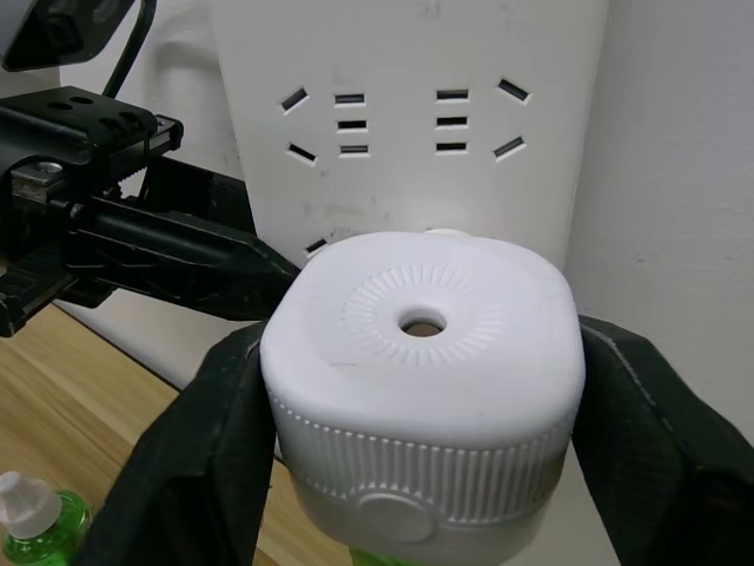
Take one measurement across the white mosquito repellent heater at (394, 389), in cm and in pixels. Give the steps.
Actual size ~ 5.0 cm
Edges: (262, 367), (574, 421)
Size in the image = sqrt((574 - 262)**2 + (421 - 367)**2) = 317 px
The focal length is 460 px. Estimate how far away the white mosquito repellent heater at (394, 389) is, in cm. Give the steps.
Distance = focal length * actual size / size in the image = 460 * 5.0 / 317 = 7.3 cm
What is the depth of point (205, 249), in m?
0.13
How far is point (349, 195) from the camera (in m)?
0.12
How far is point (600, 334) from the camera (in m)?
0.08
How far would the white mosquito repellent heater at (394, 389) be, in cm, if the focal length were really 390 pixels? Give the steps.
Distance = focal length * actual size / size in the image = 390 * 5.0 / 317 = 6.2 cm
